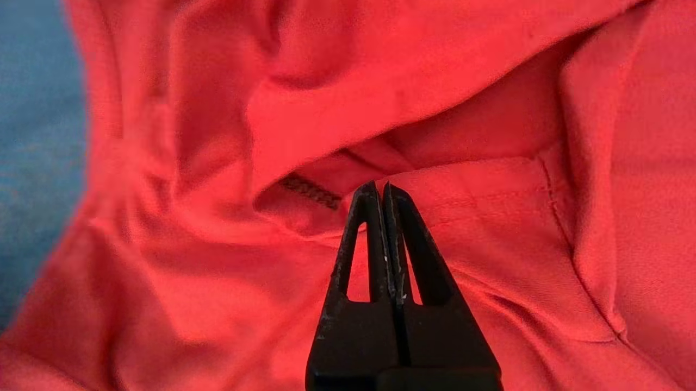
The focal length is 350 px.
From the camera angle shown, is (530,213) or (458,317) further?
(530,213)

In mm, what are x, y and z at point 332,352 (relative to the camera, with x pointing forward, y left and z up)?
(70, 4, -31)

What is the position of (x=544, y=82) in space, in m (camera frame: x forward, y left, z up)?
(0.122, -0.068, 0.040)

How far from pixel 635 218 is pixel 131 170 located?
0.187 m

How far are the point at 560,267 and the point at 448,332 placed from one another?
74mm

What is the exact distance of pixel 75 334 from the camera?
0.144m

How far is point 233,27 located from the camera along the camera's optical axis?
0.405 feet

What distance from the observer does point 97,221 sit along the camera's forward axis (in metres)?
0.143

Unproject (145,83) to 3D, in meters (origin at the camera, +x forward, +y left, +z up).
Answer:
(0.131, 0.077, 0.043)

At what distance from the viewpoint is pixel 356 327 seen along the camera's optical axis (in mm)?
76

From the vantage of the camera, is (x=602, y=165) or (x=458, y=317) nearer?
(x=458, y=317)

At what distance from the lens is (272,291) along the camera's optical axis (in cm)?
13.5

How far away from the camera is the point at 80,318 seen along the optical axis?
144mm

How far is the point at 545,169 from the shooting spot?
129mm

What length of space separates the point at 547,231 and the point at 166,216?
0.475ft

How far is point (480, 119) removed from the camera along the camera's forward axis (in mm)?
127

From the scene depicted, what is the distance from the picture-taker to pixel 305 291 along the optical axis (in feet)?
0.444

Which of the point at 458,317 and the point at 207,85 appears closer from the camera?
the point at 458,317

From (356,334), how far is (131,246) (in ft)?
0.366

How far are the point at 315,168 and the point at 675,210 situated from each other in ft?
0.413

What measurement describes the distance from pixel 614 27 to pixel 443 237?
0.291 ft
